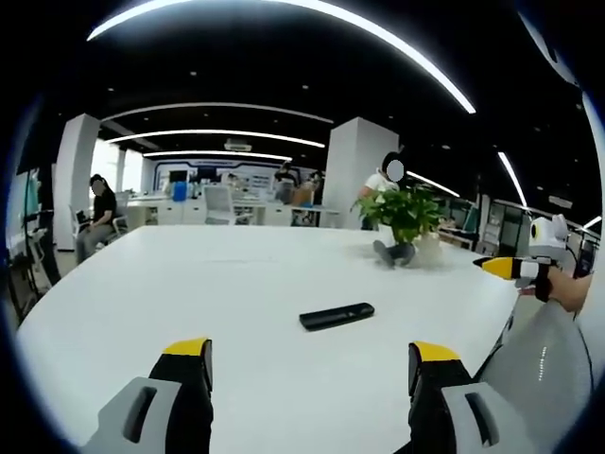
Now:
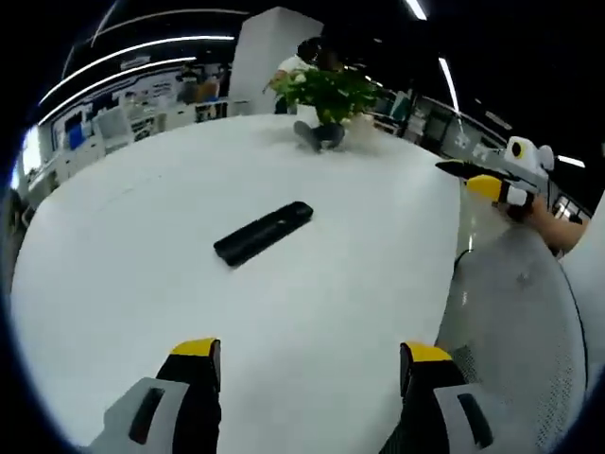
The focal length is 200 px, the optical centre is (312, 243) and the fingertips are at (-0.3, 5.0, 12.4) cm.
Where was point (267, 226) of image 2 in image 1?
[340, 313]
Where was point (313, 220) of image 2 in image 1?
[374, 316]
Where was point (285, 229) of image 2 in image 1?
[353, 318]
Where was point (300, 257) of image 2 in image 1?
[358, 337]
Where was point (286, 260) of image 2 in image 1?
[348, 337]
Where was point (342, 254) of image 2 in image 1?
[390, 341]
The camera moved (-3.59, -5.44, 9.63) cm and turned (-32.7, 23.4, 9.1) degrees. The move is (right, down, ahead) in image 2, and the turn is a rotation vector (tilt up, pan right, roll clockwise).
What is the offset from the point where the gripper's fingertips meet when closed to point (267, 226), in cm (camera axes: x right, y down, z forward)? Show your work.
In image 1: (340, 313)
Lens distortion: too large to triangulate
Depth ≈ 25.3 cm
Right of the camera ≈ -5.9 cm
Down from the camera ≈ -2.3 cm
From the fingertips = (right, down, depth) − fingertips = (-5.9, -2.3, 25.3) − (-0.3, 5.0, 12.4) = (-5.6, -7.3, 12.9) cm
Would the fingertips close on that exact spot? no
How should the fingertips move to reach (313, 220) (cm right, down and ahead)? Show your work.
In image 1: (374, 316)
Lens distortion: too large to triangulate
Depth ≈ 29.6 cm
Right of the camera = (x − centre x) × depth / focal length = (313 − 312) × 29.6 / 200 = 0.1 cm
Down from the camera = (y − centre y) × depth / focal length = (220 − 243) × 29.6 / 200 = -3.4 cm
From the fingertips = (right, down, depth) − fingertips = (0.1, -3.4, 29.6) − (-0.3, 5.0, 12.4) = (0.4, -8.4, 17.2) cm
Would the fingertips close on that exact spot? no
